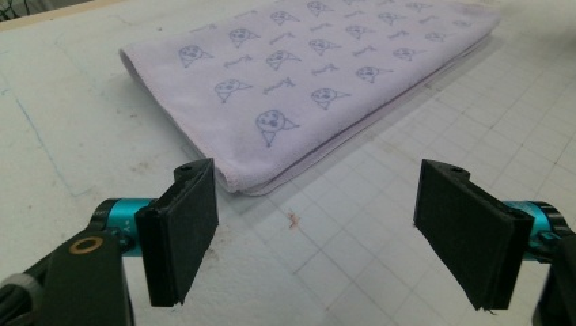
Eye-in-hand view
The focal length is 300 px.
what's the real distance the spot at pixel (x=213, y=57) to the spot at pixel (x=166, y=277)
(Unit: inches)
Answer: 9.0 inches.
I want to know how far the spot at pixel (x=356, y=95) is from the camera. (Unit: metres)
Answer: 0.229 metres.
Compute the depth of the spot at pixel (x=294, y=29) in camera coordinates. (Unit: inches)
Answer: 11.9 inches.
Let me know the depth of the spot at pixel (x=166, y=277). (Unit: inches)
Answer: 2.7 inches.
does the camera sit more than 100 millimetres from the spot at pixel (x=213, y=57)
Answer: Yes.
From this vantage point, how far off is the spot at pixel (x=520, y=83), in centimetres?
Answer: 28.3 centimetres.
